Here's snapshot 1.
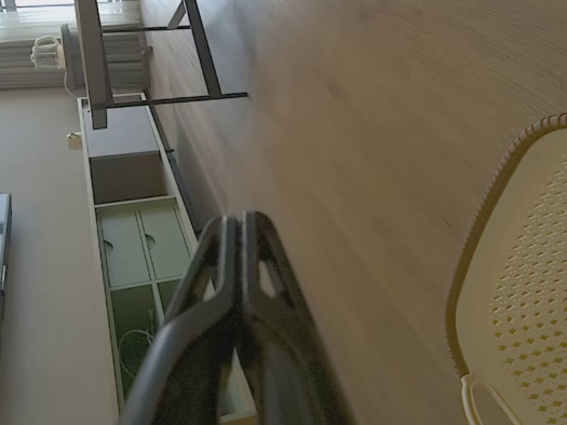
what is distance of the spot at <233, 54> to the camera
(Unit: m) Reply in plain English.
The z-distance from the camera to the spot at <233, 54> is 1.62 metres.

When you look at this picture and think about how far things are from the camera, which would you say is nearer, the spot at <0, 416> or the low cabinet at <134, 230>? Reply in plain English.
Between the spot at <0, 416> and the low cabinet at <134, 230>, the one that comes first in depth is the spot at <0, 416>.

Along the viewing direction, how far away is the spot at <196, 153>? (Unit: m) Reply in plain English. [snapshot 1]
The camera is separated from the spot at <196, 153> by 2.34 metres.

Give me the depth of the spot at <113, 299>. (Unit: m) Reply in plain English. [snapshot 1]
The camera sees the spot at <113, 299> at a depth of 1.71 metres.

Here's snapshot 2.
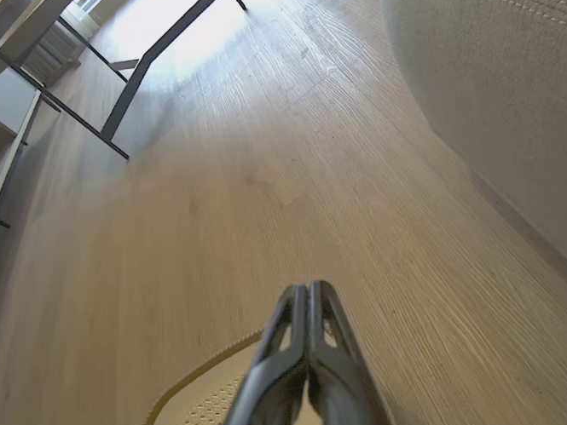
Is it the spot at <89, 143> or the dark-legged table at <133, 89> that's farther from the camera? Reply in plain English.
Measured from the camera, the farther of the spot at <89, 143> and the dark-legged table at <133, 89> is the spot at <89, 143>.

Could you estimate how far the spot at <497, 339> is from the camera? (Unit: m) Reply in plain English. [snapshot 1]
From the lens, the spot at <497, 339> is about 0.52 metres away.

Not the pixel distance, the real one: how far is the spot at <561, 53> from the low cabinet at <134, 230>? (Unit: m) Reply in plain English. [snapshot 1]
The segment joining the spot at <561, 53> and the low cabinet at <134, 230> has a length of 1.60 metres.

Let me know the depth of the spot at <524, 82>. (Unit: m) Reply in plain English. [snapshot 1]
The z-distance from the camera to the spot at <524, 82> is 0.60 metres.

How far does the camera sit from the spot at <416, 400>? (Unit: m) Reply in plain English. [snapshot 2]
The picture puts the spot at <416, 400> at a depth of 0.47 metres.

